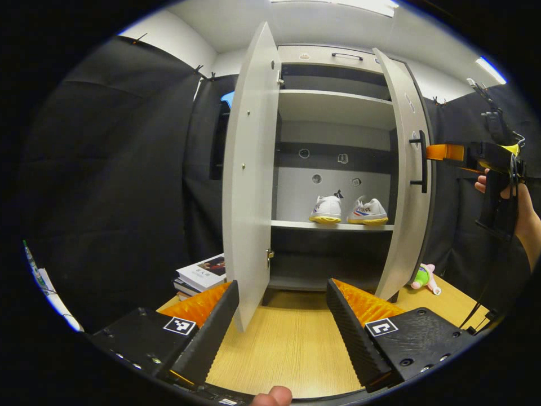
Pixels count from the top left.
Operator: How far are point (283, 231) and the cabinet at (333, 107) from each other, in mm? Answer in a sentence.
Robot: The distance separating point (283, 231) and the cabinet at (333, 107) is roughly 649 millimetres.
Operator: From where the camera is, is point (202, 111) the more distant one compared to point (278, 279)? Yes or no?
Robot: Yes.
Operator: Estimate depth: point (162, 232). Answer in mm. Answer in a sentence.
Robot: From where the picture was taken, point (162, 232) is about 868 millimetres away.
